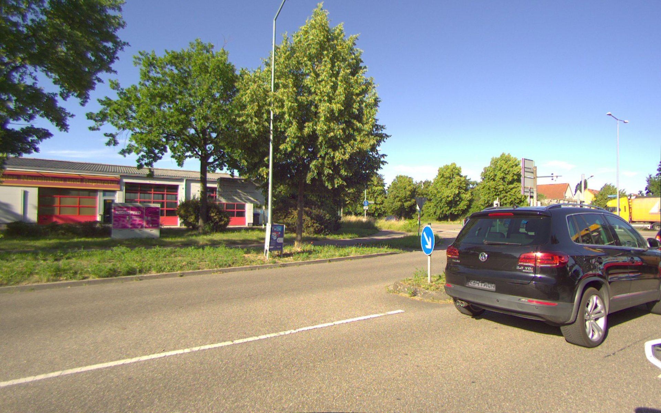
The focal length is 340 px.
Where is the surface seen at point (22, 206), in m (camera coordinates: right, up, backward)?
(-21.66, 0.15, -23.66)

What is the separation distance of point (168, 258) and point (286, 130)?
5.52 meters

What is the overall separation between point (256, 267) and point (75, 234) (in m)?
11.8

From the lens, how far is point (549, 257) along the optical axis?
394 cm

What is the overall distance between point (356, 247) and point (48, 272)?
10.2 m

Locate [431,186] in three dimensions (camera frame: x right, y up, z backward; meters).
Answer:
(20.69, 4.68, -71.46)

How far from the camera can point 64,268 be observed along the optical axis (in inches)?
322

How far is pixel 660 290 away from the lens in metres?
5.27

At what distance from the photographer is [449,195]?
6658cm

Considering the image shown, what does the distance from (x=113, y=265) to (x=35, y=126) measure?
456 inches

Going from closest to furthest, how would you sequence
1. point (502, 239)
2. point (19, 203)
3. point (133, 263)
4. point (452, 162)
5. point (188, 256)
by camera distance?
1. point (502, 239)
2. point (133, 263)
3. point (188, 256)
4. point (19, 203)
5. point (452, 162)

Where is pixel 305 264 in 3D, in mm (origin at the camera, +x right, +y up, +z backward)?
(-891, -1713, -10844)

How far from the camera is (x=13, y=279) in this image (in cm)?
752

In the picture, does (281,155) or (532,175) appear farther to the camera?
(532,175)

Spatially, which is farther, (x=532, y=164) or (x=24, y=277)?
(x=532, y=164)

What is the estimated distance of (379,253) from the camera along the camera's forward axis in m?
14.6

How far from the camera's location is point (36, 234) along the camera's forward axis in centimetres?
1574

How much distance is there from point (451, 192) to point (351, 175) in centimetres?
5835

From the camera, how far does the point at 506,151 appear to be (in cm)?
6175

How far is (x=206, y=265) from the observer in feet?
32.3

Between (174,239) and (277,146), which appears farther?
(174,239)

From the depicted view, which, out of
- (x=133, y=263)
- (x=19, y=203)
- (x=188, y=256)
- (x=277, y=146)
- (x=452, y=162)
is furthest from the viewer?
(x=452, y=162)

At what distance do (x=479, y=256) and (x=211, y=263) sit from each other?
7848 millimetres
